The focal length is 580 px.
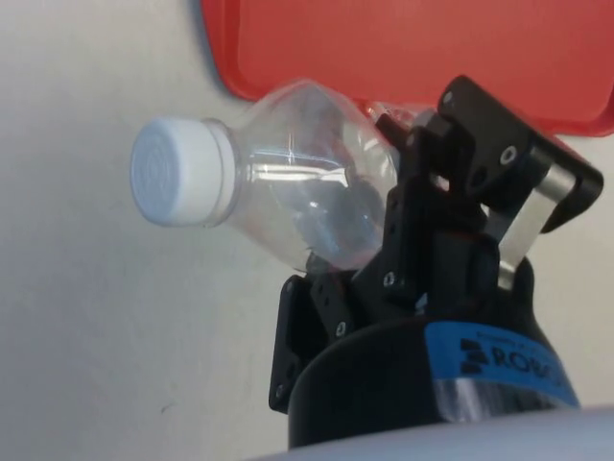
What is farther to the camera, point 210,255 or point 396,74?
point 210,255

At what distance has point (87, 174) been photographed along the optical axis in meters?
0.464

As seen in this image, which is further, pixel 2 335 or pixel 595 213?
pixel 595 213

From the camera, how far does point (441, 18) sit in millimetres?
458

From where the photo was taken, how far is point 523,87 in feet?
1.595

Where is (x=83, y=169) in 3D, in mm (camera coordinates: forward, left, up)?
(462, 177, 56)

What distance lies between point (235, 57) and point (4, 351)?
12.63 inches

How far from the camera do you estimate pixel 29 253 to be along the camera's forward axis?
0.480 m

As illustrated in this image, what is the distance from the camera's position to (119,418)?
1.811ft

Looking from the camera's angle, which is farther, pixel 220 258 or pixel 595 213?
pixel 595 213

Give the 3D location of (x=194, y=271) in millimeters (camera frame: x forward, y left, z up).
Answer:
(507, 100, -26)

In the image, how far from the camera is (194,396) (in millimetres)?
555

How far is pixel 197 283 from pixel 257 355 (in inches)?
3.70

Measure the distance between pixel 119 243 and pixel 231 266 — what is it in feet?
0.312

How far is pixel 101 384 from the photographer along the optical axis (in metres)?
0.535

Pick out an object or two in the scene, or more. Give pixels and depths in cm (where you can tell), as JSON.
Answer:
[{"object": "clear bottle", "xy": [287, 207]}, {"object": "bench", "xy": [86, 316], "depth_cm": 50.8}, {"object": "red tray", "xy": [404, 48], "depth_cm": 46.1}]

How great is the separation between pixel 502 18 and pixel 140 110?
0.293 m

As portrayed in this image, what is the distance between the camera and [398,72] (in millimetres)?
467
